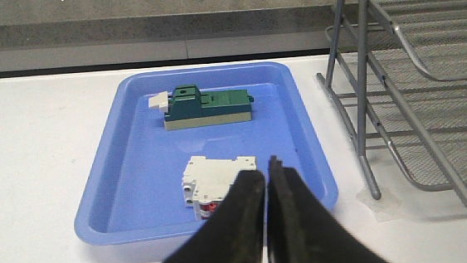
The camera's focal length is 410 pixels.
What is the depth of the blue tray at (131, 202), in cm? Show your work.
Real size ≈ 25.8 cm
Edge pixels: (93, 164), (315, 133)
Apparent size = sqrt((315 - 93)^2 + (164 - 133)^2) = 224 px
Distance from the camera = focal length * real size / apparent size = 410 * 25.8 / 224 = 47.2 cm
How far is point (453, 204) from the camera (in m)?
0.44
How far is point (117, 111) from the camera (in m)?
0.56
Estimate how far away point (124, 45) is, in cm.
68.9
